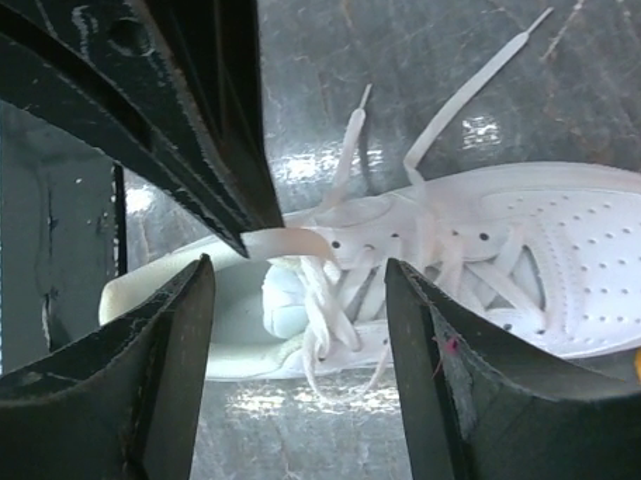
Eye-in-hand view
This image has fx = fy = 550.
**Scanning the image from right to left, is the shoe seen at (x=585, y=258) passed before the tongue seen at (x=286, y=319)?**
yes

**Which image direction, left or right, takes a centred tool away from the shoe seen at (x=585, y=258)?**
left

